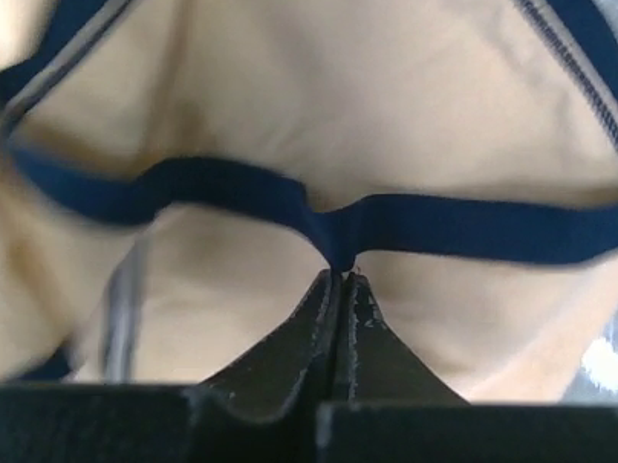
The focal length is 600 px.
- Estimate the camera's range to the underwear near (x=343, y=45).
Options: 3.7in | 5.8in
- 5.8in
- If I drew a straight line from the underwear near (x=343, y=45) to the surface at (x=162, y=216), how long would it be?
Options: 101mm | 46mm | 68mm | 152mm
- 68mm
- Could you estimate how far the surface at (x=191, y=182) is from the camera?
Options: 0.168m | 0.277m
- 0.168m
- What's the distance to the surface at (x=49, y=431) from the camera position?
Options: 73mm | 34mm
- 34mm
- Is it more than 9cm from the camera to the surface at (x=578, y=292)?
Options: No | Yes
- Yes
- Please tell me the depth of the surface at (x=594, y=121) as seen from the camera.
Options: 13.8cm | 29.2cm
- 13.8cm
